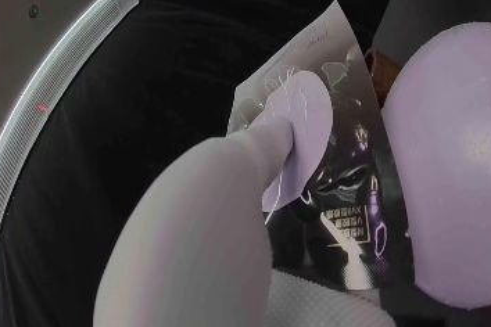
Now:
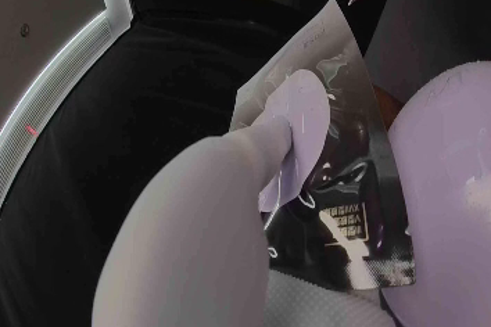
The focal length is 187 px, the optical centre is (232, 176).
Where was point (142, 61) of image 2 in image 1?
[152, 35]
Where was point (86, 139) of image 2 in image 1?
[98, 114]
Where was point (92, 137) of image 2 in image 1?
[104, 112]
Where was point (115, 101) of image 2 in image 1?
[126, 76]
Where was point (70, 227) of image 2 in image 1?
[83, 200]
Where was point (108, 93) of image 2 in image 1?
[119, 68]
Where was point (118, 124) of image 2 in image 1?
[130, 97]
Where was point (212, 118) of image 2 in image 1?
[225, 90]
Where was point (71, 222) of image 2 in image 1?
[85, 195]
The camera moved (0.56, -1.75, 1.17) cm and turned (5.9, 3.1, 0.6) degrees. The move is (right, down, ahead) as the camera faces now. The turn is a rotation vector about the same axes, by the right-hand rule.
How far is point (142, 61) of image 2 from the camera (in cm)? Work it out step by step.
In image 1: (152, 35)
Lens distortion: too large to triangulate
Depth ≈ 104.5 cm
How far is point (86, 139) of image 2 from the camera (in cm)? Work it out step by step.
In image 1: (98, 114)
Lens distortion: too large to triangulate
Depth ≈ 82.6 cm
